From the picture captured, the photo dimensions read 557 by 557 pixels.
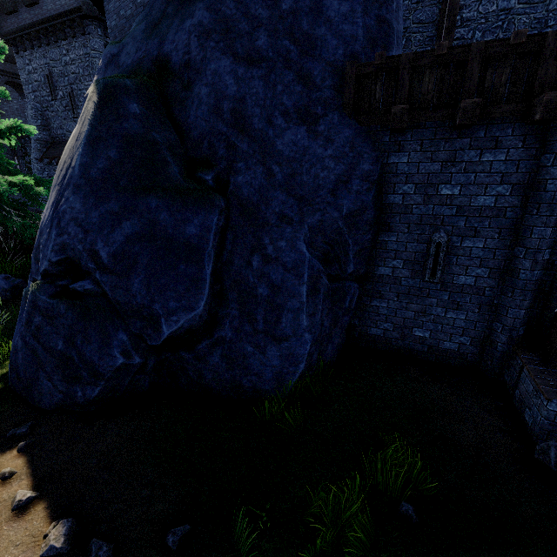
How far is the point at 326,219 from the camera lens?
5.34m

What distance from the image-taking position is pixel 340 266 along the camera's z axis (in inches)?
230

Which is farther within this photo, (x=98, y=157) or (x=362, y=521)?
(x=98, y=157)

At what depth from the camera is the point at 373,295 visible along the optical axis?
628 centimetres

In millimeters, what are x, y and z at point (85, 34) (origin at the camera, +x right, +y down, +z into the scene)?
(-13638, -17271, 19703)

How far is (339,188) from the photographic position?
17.3 feet

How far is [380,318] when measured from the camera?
638 centimetres

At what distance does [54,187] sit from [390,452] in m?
7.58

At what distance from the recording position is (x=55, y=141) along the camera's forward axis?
23953 mm

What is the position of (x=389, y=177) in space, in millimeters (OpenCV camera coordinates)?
(2159, -1972, 5418)

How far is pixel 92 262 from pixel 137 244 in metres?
0.81

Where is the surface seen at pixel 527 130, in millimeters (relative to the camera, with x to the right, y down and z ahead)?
(3990, -2375, 4457)

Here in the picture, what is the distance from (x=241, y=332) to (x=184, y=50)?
6.24 metres

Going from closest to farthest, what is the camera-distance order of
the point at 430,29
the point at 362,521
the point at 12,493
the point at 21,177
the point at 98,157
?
1. the point at 362,521
2. the point at 12,493
3. the point at 98,157
4. the point at 21,177
5. the point at 430,29

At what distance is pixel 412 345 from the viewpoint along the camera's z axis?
629 centimetres

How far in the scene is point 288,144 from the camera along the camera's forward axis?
17.3 feet

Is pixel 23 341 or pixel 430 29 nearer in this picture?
pixel 23 341

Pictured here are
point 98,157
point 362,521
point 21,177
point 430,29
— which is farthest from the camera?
point 430,29

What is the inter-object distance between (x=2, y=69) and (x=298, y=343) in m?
44.7

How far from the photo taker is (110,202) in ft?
16.3

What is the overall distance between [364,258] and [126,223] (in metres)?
4.63

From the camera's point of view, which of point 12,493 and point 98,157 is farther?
point 98,157

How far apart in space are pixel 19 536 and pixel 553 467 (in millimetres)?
6737
